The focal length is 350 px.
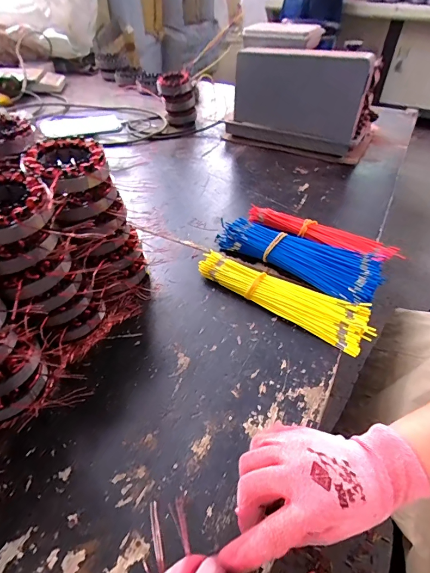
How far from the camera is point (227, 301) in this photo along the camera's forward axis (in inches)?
18.93

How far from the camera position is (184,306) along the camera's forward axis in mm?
479

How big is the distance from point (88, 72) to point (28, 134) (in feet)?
3.630

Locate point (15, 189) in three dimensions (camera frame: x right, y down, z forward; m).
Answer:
(-0.201, -0.098, 0.349)

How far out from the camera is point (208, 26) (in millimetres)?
2308

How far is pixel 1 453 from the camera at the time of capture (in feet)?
1.107

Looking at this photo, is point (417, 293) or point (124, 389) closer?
point (124, 389)

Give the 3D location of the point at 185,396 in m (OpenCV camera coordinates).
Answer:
(-0.032, 0.121, 0.380)

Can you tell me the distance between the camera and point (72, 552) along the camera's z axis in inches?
11.00

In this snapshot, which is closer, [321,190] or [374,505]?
[374,505]

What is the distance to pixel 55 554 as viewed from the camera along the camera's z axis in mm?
279

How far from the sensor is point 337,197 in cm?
69.3

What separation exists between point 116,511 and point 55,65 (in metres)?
1.609

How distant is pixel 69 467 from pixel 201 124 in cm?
96.3

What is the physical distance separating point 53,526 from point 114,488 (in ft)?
0.177

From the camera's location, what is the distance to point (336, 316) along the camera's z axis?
0.438 metres

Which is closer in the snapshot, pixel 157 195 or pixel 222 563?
pixel 222 563

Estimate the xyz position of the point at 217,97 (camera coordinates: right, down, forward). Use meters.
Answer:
(0.009, -0.589, 1.080)

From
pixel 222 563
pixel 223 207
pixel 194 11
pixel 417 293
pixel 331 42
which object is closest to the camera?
pixel 222 563

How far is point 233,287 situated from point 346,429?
275mm

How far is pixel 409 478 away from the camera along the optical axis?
0.252 meters

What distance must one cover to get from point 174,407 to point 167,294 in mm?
174

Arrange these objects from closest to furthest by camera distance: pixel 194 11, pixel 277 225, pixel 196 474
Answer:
1. pixel 196 474
2. pixel 277 225
3. pixel 194 11
